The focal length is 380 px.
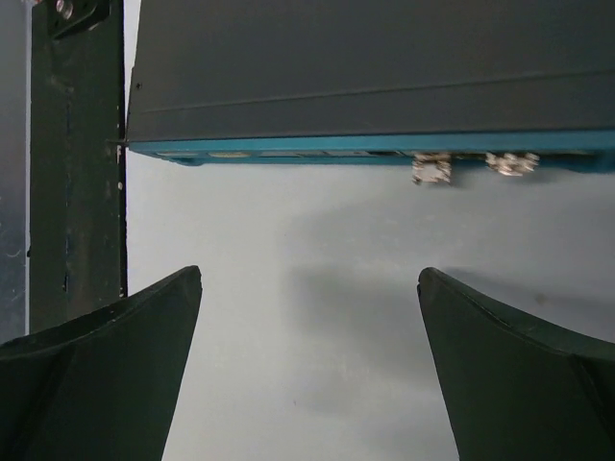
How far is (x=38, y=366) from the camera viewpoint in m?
0.062

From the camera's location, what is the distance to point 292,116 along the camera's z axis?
0.156 metres

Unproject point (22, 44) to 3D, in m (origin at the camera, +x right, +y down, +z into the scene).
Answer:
(-0.270, -0.176, 0.347)

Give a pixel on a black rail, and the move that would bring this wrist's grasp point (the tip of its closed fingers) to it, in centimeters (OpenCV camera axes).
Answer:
(78,163), offset (-18.3, -7.2, 14.5)

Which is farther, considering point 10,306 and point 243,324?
point 10,306

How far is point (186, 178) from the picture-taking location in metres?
0.239

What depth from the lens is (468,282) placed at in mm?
156

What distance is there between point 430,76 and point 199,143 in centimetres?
11.0

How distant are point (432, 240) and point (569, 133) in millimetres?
67

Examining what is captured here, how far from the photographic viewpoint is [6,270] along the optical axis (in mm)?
343

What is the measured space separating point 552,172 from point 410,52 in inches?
2.79

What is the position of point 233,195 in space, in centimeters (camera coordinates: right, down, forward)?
(-4.5, -2.2, 21.9)

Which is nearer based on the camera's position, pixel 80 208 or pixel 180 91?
pixel 180 91

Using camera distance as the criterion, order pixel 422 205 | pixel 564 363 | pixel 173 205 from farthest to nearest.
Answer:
pixel 173 205, pixel 422 205, pixel 564 363

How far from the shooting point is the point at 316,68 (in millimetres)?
152

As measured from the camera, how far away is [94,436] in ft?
0.259

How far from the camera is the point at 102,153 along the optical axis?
0.280 meters

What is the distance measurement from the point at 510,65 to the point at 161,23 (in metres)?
0.175
